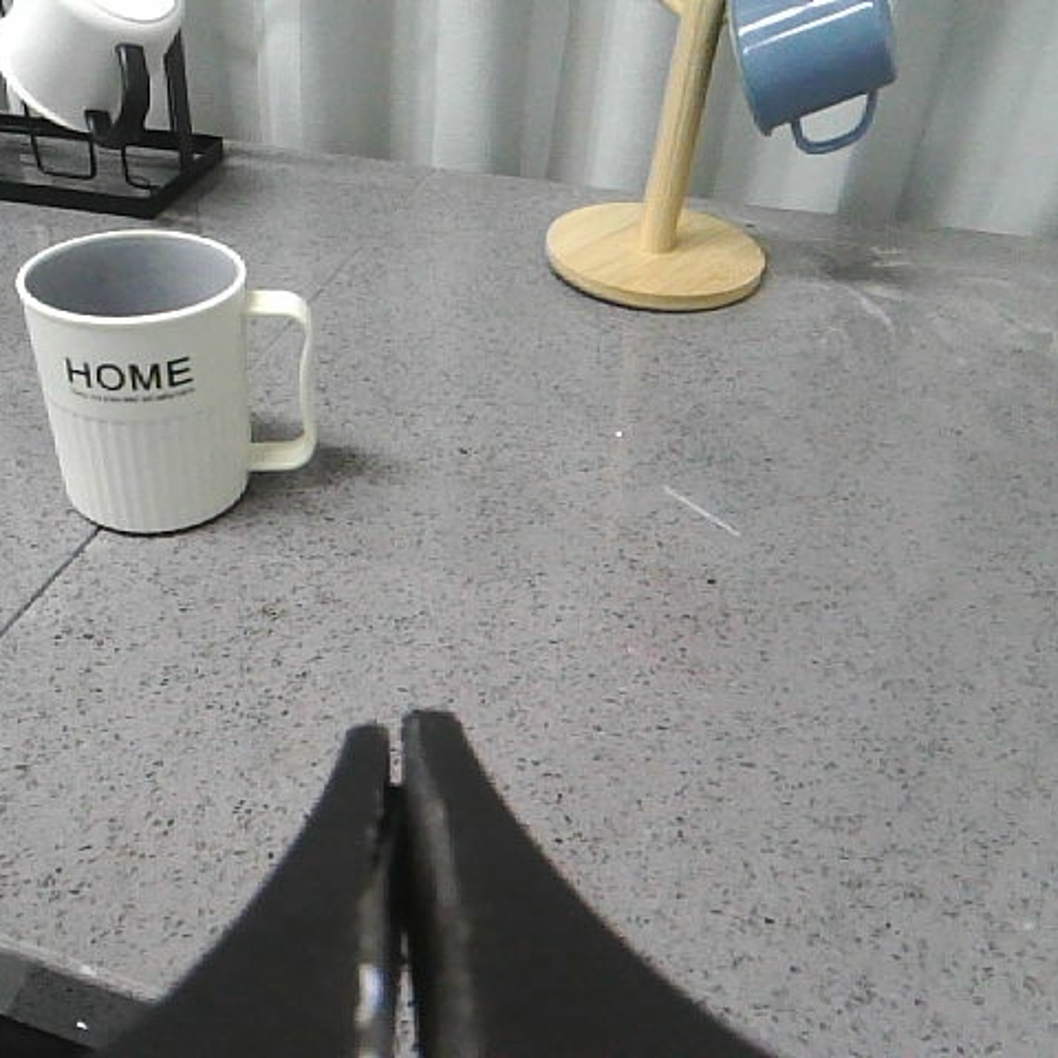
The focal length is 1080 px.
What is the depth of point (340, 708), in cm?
35.9
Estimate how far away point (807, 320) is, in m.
0.596
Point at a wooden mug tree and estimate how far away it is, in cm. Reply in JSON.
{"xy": [642, 254], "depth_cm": 63.1}
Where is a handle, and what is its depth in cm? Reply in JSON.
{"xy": [265, 303], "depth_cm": 41.3}
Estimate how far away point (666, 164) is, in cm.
60.8
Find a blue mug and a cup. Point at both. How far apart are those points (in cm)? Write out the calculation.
Blue mug: at (814, 56), depth ≈ 53.4 cm
Cup: at (186, 450), depth ≈ 41.2 cm
Offset across the image ≈ 34.7 cm
Depth offset = 53.4 - 41.2 = 12.2 cm
Distance = √(offset across the image² + depth offset²) = √(34.7² + 12.2²) = 36.8 cm
